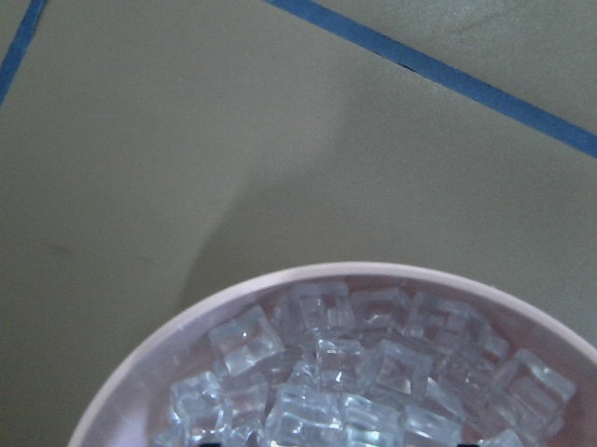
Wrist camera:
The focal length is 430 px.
**Question:** How far apart are pixel (513, 133) and pixel (305, 47) in real space, point to point (millimeters)? Roughly is fine. Number only.
**Answer:** 114

**Question:** what depth is pixel (362, 74) at
Give it in millimeters. Roughly is fine. Number only.
**Answer:** 220

**Question:** What is the Euclidean distance between pixel (362, 74) and pixel (58, 175) (millimeters)? Roughly is fine. Number only.
**Answer:** 172

**Question:** the depth at pixel (58, 175) (millimeters)? Roughly is fine. Number only.
**Answer:** 235

**Question:** What's the depth of pixel (281, 39) in this frame (millimeters)? Roughly is fine. Number only.
**Answer:** 223

**Question:** depth from camera for pixel (269, 145)
Give it in millimeters. Roughly is fine. Number only.
**Answer:** 225

